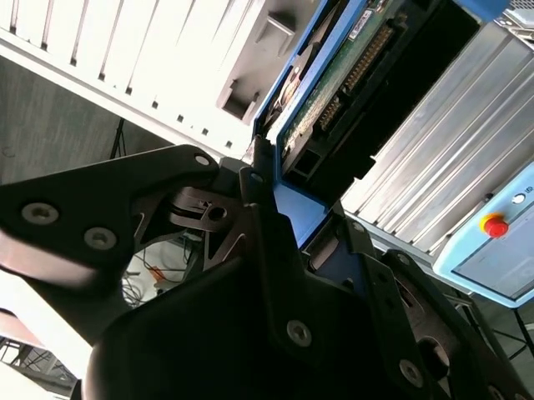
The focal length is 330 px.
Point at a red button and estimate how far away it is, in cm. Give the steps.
Pixel: (495, 227)
Edge pixels: (488, 214), (499, 237)
Span in the image = √((499 − 488)² + (237 − 214)²) = 25 px
True span ≈ 3.7 cm
Distance from the camera = focal length × true span ÷ span in the image = 330 × 3.7 ÷ 25 = 48.8 cm
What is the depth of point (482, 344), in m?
0.096
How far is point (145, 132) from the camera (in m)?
1.352
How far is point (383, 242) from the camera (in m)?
0.576
